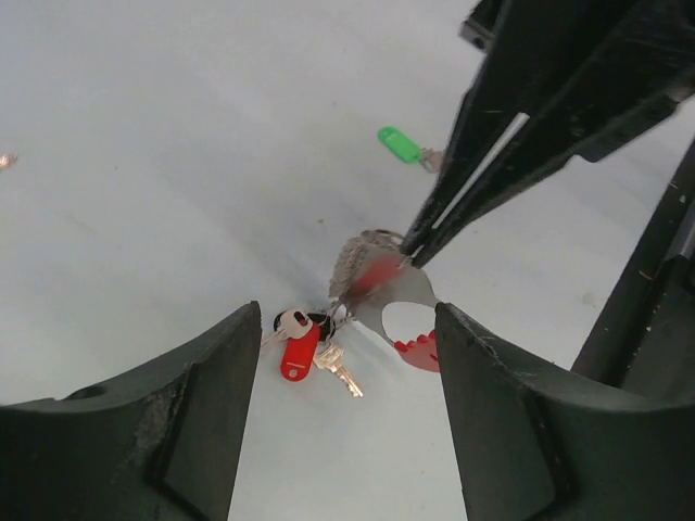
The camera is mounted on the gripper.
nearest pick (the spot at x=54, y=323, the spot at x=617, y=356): spot at x=54, y=323
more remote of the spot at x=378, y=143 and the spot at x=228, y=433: spot at x=378, y=143
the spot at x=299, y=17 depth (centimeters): 46.5
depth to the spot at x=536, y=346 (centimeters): 36.4
